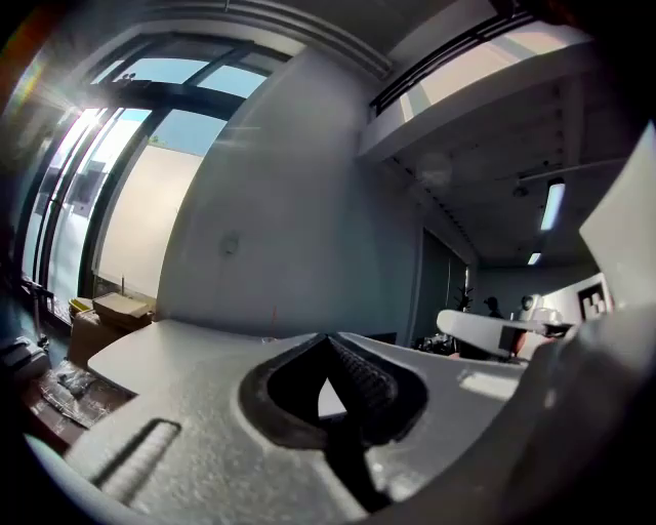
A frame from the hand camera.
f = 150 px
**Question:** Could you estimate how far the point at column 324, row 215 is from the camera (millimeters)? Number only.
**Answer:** 1167

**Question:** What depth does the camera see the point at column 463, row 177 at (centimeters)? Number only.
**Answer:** 147

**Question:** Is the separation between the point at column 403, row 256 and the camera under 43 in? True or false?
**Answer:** false

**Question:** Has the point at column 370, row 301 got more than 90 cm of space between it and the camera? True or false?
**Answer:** true

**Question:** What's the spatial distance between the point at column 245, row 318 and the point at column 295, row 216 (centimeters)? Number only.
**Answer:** 75

